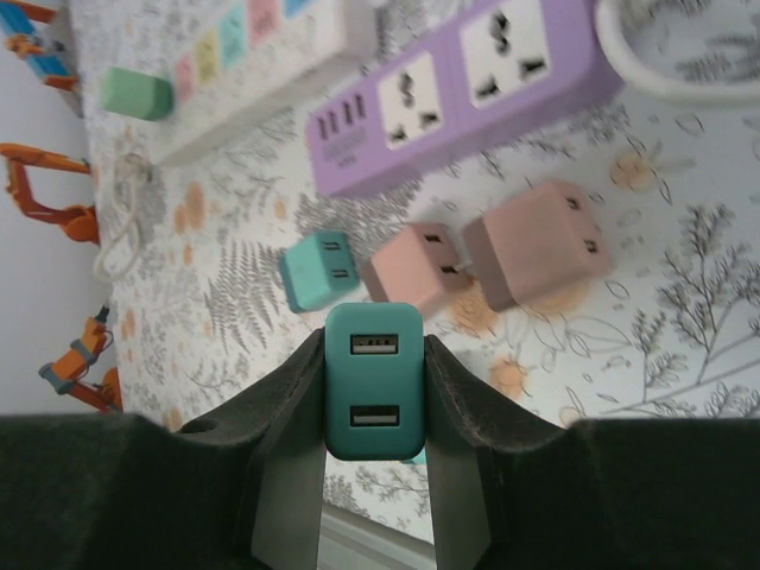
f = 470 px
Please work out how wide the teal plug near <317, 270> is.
4.8 cm.
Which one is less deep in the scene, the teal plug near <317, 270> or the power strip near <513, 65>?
The power strip.
